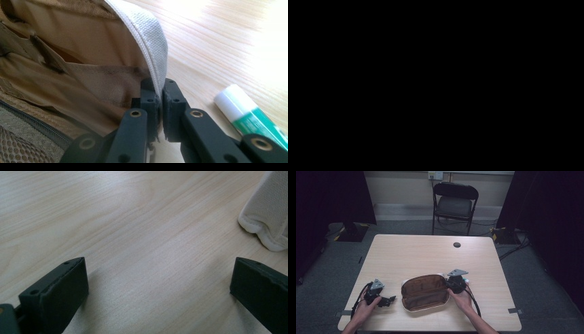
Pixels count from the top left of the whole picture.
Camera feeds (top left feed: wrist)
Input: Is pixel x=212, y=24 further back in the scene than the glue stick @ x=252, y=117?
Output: yes
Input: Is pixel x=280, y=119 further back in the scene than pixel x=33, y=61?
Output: no
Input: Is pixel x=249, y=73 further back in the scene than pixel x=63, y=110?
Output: yes
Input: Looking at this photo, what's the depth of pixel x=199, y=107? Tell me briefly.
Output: Roughly 15.0 cm from the viewpoint.
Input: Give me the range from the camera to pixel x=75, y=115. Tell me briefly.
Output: Depth: 14.0 cm.
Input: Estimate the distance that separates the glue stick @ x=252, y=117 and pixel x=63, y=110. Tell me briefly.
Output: approx 16.8 cm
